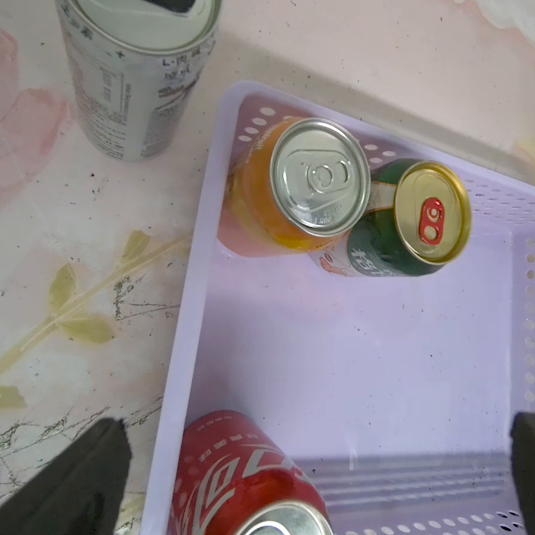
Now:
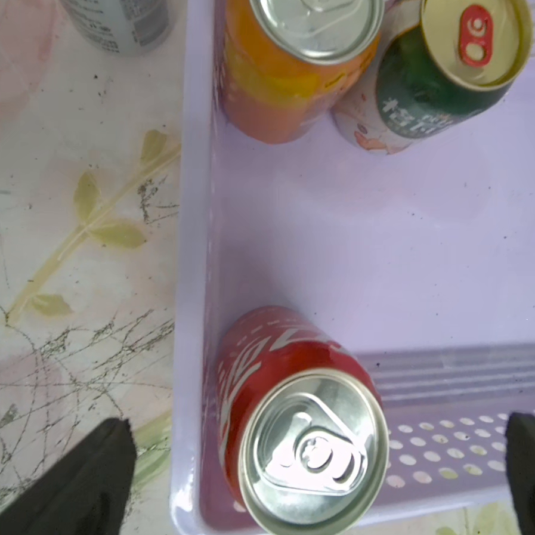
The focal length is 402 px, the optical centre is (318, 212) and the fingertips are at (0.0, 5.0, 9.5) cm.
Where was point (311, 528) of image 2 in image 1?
out of view
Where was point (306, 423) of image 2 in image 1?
out of view
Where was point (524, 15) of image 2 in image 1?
[467, 210]
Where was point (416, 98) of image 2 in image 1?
[381, 258]
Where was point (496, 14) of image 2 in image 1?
[447, 206]
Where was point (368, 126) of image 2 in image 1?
[334, 257]
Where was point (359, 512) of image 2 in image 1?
out of view
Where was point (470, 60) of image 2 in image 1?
[426, 239]
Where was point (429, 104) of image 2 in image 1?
[391, 264]
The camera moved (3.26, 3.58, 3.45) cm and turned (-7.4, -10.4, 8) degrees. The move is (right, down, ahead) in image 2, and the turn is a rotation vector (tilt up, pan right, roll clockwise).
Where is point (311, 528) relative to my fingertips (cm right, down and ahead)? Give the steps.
Match in image 1: out of view, so can't triangulate
Estimated depth ~ 13.9 cm
Right of the camera ~ -0.3 cm
Down from the camera ~ 10.3 cm
Offset = (right, down, depth) - fingertips = (-0.3, 10.3, 13.9) - (0.0, 5.0, 9.5) = (-0.3, 5.3, 4.4) cm
Would the fingertips close on that exact spot? no
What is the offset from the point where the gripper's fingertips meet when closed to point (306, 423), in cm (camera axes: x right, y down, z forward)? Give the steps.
Match in image 1: out of view, so can't triangulate
Estimated depth ~ 14.1 cm
Right of the camera ~ -0.4 cm
Down from the camera ~ 6.9 cm
Offset = (right, down, depth) - fingertips = (-0.4, 6.9, 14.1) - (0.0, 5.0, 9.5) = (-0.4, 1.9, 4.6) cm
Would the fingertips close on that exact spot? no
